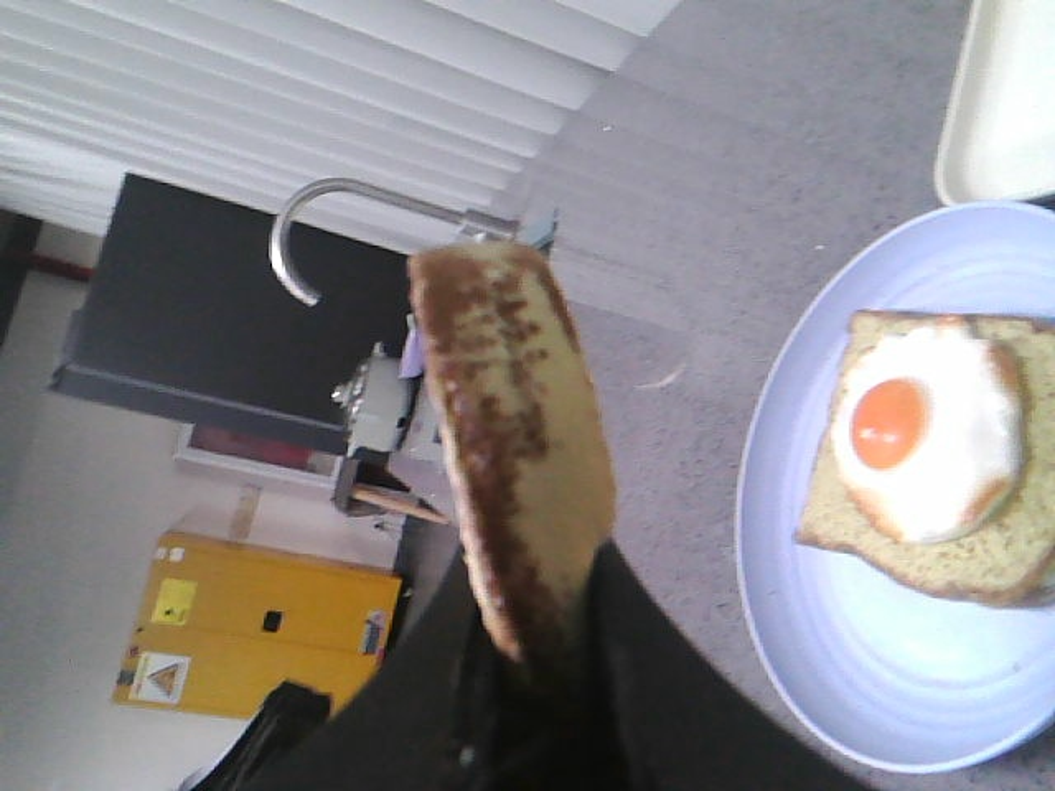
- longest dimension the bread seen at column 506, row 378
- 2.0 in
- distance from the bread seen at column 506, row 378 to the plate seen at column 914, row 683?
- 12.4 in
